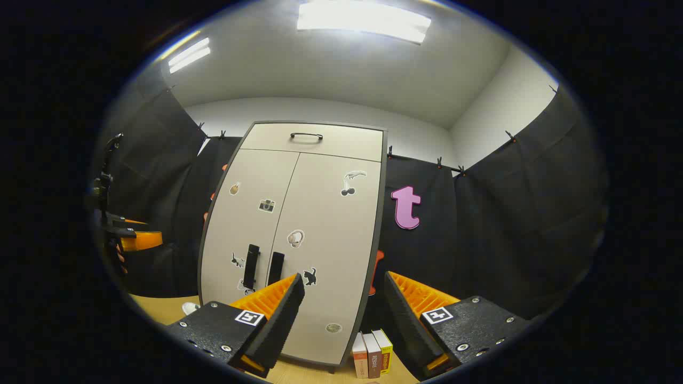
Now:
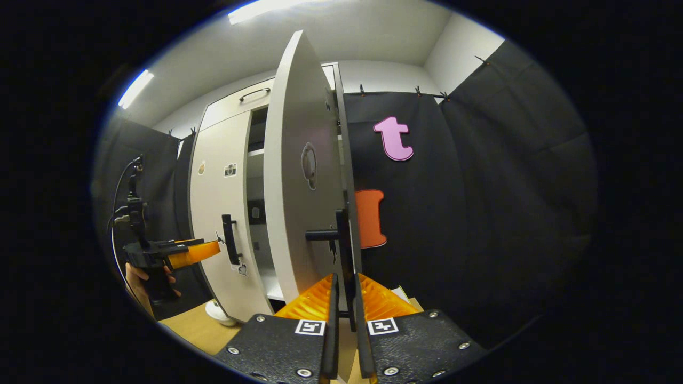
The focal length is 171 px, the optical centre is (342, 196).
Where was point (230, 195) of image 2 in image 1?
[261, 228]
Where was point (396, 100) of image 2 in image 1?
[417, 169]
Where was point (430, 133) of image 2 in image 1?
[439, 207]
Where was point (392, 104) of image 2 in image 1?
[412, 172]
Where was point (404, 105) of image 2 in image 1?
[422, 175]
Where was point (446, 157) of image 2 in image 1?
[444, 230]
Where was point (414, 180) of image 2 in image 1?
[409, 245]
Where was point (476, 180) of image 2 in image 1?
[465, 254]
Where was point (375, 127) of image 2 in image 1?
[393, 194]
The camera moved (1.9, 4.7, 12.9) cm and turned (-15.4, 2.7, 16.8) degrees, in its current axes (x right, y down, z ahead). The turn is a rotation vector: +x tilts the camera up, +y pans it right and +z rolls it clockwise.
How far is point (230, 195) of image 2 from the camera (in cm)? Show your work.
Match in image 1: (261, 228)
Lens distortion: too large to triangulate
Depth by eye ≈ 32.5 cm
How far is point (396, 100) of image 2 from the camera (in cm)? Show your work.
Match in image 1: (417, 169)
Lens distortion: too large to triangulate
Depth by eye ≈ 80.1 cm
